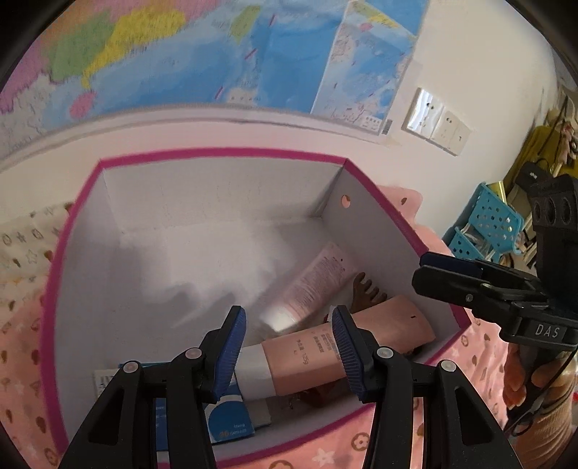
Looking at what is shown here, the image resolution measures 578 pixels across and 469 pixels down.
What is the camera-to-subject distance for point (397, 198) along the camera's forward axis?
391 millimetres

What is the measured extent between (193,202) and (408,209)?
0.410 metres

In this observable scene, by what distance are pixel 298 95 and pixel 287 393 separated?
11.56 inches

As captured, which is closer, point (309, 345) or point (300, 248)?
point (309, 345)

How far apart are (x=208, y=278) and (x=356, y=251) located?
178 mm

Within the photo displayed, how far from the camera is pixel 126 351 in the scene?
5.76 inches

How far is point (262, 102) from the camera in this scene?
0.681 ft

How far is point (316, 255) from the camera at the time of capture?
0.281m

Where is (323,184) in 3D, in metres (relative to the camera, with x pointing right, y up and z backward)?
(0.045, 0.090, -0.282)

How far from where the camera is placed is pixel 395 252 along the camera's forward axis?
0.214m

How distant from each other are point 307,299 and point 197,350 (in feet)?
0.551

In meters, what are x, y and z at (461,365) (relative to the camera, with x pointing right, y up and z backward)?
(0.244, -0.160, -0.215)

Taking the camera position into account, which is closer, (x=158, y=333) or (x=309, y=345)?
(x=309, y=345)

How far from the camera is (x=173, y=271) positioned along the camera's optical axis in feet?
0.700

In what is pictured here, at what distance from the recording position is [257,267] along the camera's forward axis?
24.7cm

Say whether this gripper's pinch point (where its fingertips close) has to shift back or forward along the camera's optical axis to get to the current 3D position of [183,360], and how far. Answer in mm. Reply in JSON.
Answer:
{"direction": "back", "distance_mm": 60}

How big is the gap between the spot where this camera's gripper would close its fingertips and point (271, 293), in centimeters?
10.2

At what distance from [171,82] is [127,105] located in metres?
0.053

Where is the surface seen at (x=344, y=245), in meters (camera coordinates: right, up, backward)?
(0.073, 0.009, -0.290)

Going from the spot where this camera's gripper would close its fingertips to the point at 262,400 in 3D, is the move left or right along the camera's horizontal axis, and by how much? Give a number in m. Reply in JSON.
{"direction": "left", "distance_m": 0.021}

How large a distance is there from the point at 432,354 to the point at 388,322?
5.1 cm

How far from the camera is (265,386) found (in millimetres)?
127

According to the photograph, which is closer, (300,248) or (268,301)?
(268,301)

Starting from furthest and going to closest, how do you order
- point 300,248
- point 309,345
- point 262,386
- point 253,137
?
point 300,248, point 253,137, point 309,345, point 262,386

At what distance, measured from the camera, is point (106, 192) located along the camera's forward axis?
0.163 metres

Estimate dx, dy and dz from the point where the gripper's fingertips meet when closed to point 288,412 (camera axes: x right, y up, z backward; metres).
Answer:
(-0.001, -0.093, -0.014)

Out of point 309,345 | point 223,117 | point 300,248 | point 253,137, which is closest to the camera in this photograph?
point 309,345
